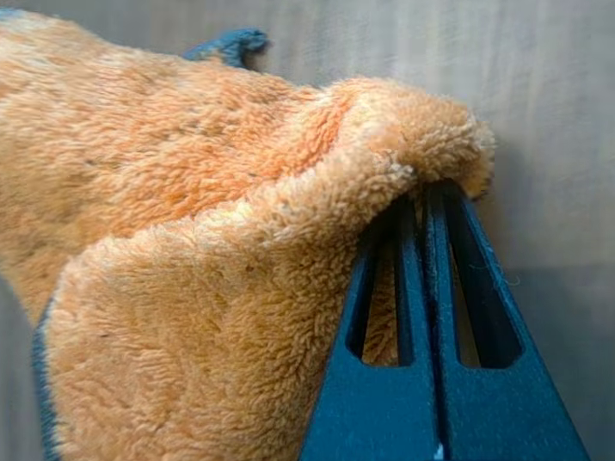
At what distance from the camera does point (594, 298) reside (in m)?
0.145

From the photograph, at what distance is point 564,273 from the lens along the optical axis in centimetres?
14.9

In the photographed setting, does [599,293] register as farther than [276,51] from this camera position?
No

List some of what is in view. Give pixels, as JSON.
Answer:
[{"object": "cloth", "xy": [163, 203]}]

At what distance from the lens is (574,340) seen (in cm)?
14.8

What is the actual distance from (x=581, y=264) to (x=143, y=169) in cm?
13.0

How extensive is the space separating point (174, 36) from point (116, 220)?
0.318ft

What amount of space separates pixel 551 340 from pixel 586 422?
24 millimetres

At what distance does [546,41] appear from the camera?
148 mm

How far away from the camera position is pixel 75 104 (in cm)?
18.3

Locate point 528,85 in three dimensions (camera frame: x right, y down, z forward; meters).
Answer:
(0.063, -0.042, 0.152)

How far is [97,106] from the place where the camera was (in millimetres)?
182

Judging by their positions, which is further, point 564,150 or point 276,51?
point 276,51

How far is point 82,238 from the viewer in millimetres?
180

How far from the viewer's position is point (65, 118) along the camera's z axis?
0.183 meters

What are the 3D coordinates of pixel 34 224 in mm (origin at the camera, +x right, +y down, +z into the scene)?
(-86, -2, 187)

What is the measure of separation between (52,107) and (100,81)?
0.055 feet
